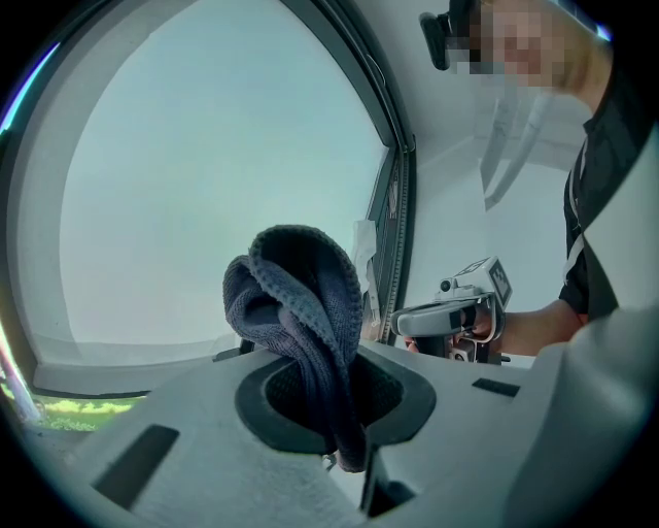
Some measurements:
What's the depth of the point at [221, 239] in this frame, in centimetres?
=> 21.8
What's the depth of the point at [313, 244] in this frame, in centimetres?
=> 7.8
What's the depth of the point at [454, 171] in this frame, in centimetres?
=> 44.0
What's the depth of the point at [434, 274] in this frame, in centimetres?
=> 46.9
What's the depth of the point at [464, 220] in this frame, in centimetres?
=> 41.6
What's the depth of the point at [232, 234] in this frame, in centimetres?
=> 23.0
